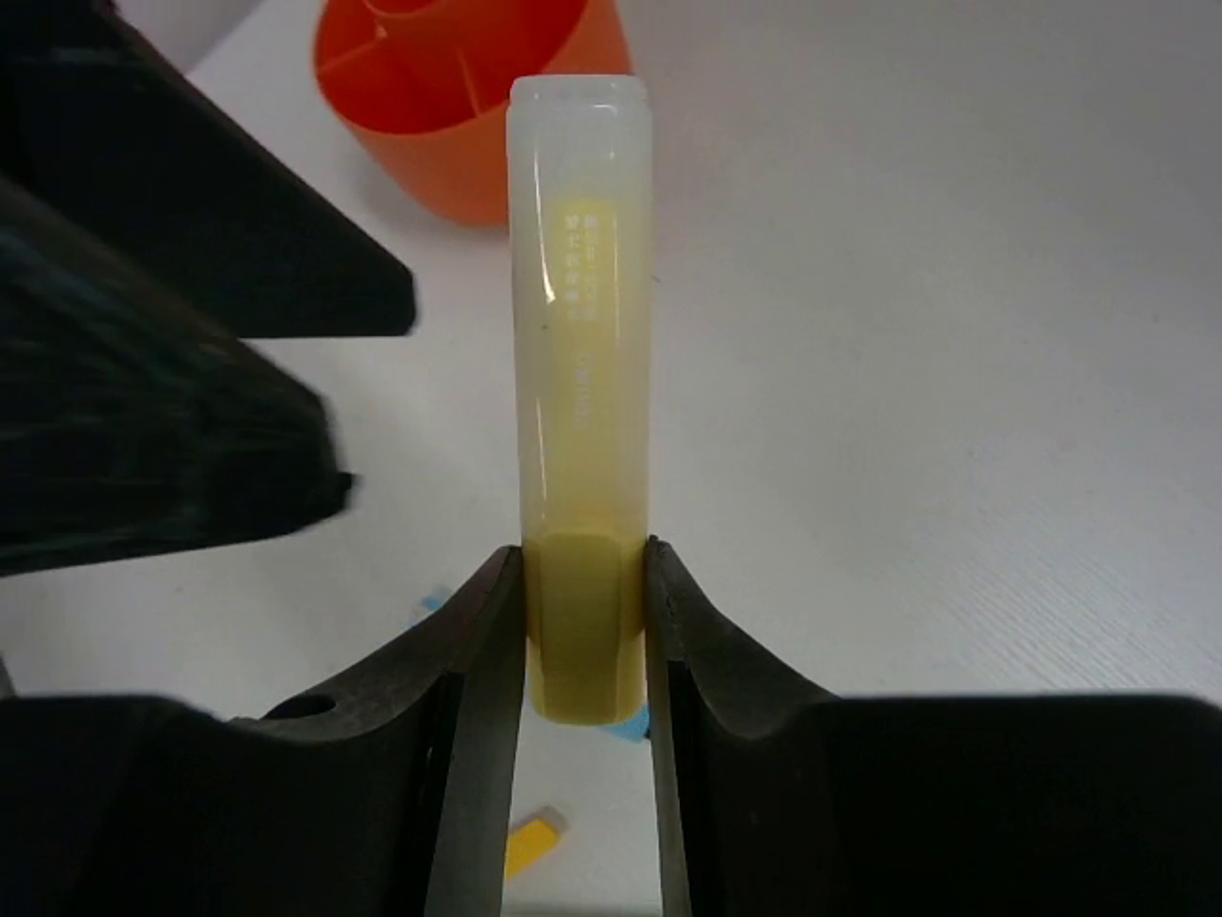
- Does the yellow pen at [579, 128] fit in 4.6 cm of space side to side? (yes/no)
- yes
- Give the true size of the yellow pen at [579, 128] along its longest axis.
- 11.6 cm
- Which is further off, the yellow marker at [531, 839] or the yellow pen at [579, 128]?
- the yellow marker
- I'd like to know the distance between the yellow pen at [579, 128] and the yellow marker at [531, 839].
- 29.2 cm
